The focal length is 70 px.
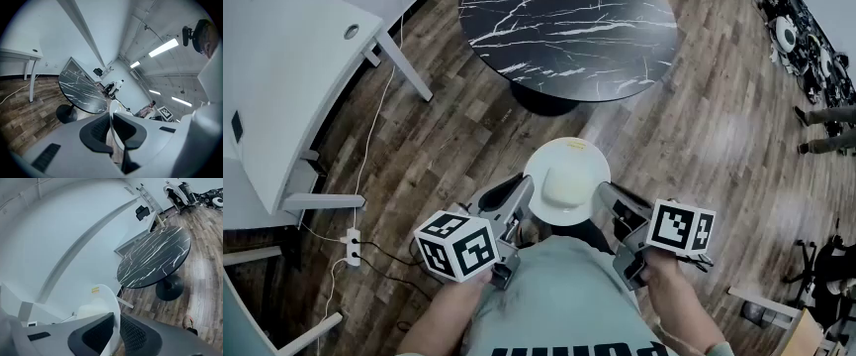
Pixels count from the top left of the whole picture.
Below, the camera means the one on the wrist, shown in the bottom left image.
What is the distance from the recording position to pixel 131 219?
2240 mm

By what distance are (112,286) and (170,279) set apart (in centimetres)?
117.0

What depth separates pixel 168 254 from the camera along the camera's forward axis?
39.5cm

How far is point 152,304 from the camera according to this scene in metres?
0.906

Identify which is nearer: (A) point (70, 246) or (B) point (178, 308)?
(B) point (178, 308)

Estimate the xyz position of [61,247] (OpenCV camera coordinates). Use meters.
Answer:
(-0.908, -0.373, 1.199)

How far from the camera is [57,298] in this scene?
1095mm

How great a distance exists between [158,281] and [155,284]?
34.82 inches

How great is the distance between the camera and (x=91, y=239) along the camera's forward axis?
1.555 metres

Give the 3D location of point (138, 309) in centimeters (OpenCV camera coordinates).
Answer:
(44.4, 70.6, 102.6)

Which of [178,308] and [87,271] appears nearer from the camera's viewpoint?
[178,308]

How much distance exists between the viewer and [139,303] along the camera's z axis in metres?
1.098

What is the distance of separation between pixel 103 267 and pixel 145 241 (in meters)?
1.035

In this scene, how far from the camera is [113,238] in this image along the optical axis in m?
1.799

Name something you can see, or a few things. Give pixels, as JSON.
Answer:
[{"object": "plate", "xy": [107, 310]}]

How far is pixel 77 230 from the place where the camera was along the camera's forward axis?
135.0 cm

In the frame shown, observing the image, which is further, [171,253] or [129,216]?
[129,216]

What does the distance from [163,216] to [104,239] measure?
299.0 centimetres
